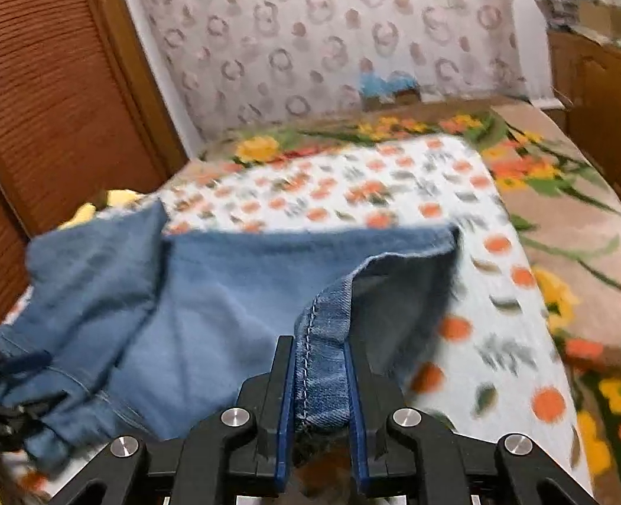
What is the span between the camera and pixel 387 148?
466mm

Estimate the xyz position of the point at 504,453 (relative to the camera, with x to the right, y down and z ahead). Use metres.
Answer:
(0.040, 0.042, 0.061)

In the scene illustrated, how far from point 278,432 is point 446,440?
0.037m

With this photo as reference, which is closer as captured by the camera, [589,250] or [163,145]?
[589,250]

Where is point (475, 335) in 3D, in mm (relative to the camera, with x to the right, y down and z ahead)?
(106, 54, 216)

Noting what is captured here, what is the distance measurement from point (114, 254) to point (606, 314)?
2.096 ft

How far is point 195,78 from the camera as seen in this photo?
6.967ft

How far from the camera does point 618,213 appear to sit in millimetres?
544

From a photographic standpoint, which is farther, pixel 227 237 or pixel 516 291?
pixel 227 237

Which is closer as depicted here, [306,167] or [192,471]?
[192,471]

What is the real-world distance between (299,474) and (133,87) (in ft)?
5.239

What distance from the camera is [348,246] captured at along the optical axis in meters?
0.295

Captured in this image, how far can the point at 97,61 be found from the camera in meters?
1.128

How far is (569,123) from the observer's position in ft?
5.122

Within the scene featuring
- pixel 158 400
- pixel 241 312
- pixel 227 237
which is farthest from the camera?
pixel 227 237

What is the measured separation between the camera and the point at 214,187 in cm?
53.0

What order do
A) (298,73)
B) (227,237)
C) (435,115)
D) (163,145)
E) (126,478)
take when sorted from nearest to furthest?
(126,478) < (227,237) < (435,115) < (163,145) < (298,73)

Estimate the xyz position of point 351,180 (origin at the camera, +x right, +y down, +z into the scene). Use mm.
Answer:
(48, -84, 424)

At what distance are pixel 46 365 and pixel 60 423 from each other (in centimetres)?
8.0

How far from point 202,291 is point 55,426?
17.4 cm

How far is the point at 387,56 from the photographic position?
6.105 feet

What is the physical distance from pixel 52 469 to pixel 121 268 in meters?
0.209

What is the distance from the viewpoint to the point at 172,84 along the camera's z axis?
2.164m
